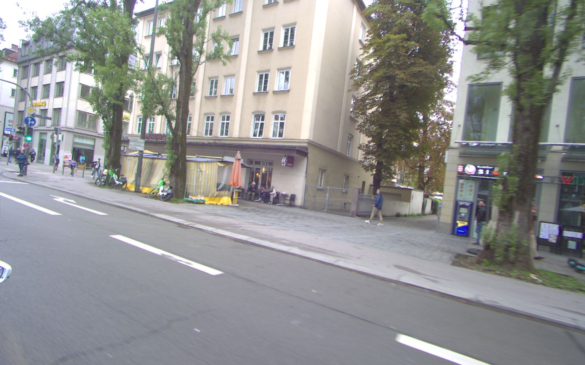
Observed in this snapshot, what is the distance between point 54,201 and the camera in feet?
34.1

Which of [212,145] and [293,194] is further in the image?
[212,145]

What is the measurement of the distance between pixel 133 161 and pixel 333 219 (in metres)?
12.8

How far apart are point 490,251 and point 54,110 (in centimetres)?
5008

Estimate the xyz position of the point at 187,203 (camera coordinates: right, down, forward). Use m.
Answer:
(-5.10, 0.58, 14.47)

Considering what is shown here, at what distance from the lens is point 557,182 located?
1273cm

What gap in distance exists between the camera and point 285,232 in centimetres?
973

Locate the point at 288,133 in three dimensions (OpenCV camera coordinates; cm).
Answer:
(-36, -370, 2014)

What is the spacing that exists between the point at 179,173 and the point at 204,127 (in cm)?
1045

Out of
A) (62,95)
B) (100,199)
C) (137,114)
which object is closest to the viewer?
(100,199)

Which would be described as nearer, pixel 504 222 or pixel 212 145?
pixel 504 222

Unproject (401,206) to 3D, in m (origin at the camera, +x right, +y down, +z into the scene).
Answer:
(9.39, 1.29, 26.14)

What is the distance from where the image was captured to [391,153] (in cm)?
2015

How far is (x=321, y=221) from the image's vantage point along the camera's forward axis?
13836mm

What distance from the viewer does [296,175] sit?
1960 centimetres

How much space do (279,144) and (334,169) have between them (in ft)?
16.8

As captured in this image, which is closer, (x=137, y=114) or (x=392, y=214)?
(x=392, y=214)

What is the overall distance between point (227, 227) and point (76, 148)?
151 ft

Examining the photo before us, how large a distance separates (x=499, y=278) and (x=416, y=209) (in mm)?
25597

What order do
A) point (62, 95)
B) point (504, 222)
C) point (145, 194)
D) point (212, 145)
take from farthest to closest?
point (62, 95)
point (212, 145)
point (145, 194)
point (504, 222)

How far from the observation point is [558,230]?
41.5 ft

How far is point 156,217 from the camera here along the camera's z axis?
10222 mm

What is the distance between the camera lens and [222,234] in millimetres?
8698
